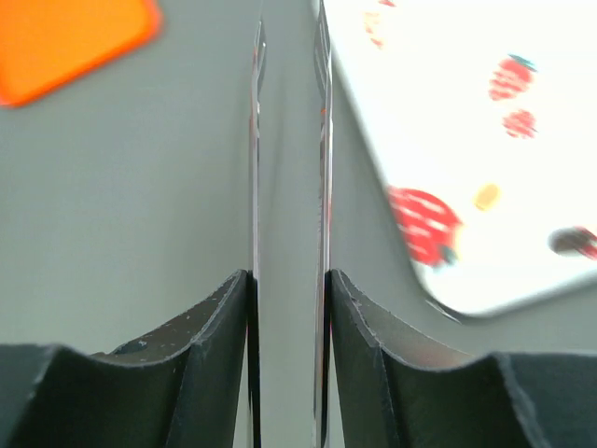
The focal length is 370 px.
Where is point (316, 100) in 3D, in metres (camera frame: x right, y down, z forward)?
(0.018, -0.122, 0.351)

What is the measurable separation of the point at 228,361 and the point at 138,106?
33.9 centimetres

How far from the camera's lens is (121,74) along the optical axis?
37.2cm

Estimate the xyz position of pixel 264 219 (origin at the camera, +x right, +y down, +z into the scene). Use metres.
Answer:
(-0.031, -0.007, 0.333)

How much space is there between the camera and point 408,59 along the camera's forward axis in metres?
0.349

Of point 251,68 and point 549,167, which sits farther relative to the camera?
point 251,68

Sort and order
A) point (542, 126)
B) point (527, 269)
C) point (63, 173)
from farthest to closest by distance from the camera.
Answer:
point (63, 173) → point (542, 126) → point (527, 269)

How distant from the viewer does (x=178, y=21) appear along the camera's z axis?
378 millimetres

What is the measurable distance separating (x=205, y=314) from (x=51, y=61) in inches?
16.31

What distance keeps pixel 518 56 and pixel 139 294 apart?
16.40 inches

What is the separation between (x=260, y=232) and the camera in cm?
33.1

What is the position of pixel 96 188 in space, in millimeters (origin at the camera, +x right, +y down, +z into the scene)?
(-196, -38, 351)

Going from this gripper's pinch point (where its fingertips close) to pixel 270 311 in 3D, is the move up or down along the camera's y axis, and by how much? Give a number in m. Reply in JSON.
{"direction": "down", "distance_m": 0.053}

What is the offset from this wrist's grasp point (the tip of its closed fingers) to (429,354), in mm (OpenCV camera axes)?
(29, 4, -79)

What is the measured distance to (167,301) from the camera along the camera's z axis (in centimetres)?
32.6

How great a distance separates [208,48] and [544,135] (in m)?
0.332

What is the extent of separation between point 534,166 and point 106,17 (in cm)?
44.9

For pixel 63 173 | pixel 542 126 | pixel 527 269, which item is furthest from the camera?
pixel 63 173

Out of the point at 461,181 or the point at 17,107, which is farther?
the point at 17,107

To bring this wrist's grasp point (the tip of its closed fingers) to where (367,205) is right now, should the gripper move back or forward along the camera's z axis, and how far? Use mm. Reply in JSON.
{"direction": "forward", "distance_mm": 180}

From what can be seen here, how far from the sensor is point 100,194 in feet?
1.148

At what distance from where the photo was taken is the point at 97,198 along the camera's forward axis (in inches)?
13.75

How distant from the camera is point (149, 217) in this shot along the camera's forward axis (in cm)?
34.2

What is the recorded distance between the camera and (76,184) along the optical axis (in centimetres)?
35.4

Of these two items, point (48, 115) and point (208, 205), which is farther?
point (48, 115)

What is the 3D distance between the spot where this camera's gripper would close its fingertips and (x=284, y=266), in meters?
0.176

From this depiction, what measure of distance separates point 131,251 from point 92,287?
0.158 feet
